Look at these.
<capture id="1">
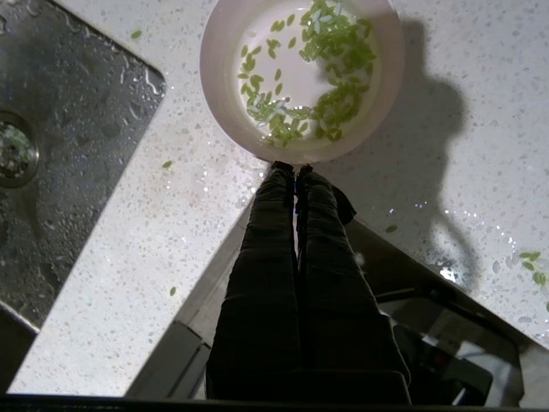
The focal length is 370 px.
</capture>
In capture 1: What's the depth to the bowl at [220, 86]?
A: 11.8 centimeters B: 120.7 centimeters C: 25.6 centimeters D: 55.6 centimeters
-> C
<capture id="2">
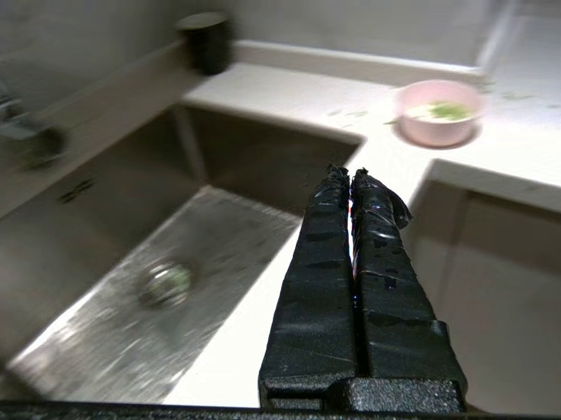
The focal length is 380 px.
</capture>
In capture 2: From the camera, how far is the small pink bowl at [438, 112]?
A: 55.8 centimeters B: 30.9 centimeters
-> A
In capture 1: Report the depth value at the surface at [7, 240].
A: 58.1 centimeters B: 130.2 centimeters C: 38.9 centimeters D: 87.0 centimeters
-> A
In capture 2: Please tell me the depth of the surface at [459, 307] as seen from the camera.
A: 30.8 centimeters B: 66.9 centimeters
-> B
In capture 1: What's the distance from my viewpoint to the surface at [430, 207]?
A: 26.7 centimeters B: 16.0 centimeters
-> A
